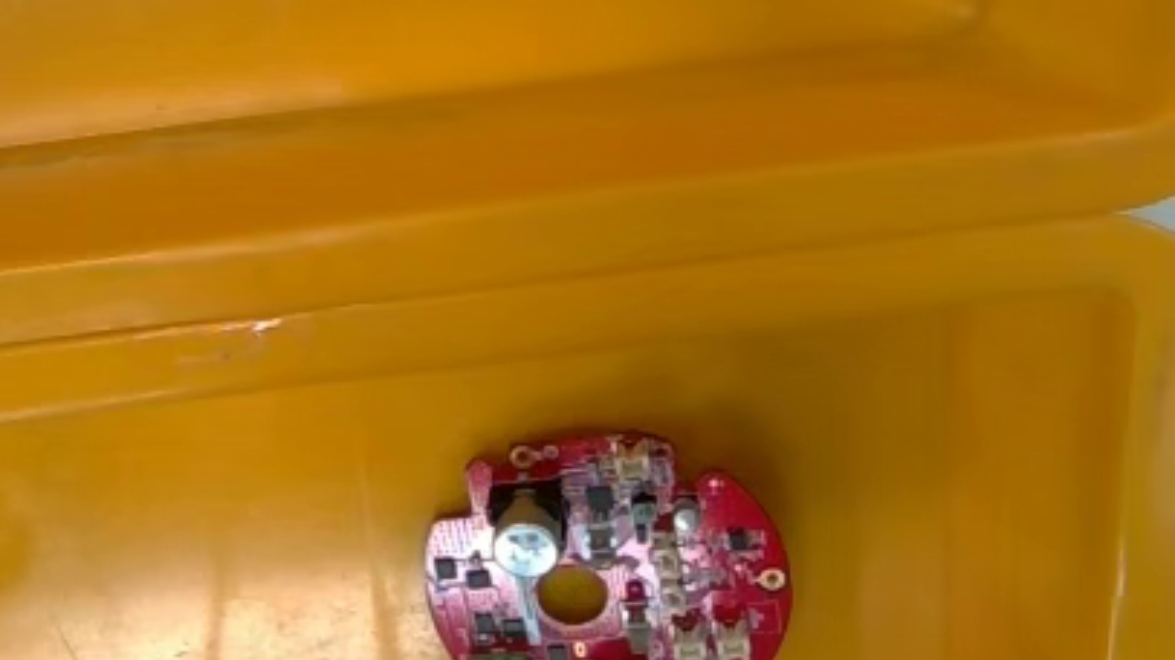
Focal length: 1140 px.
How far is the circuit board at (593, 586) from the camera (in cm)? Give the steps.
Real span ≈ 9.1 cm
Edges: (437, 523), (770, 658)
Span in the image = √((770 - 437)² + (658 - 523)²) = 359 px
Depth = focal length × real span / span in the image = 1140 × 9.1 / 359 = 28.9 cm
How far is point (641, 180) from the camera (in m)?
0.20
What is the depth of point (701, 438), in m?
0.28
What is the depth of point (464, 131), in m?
0.23
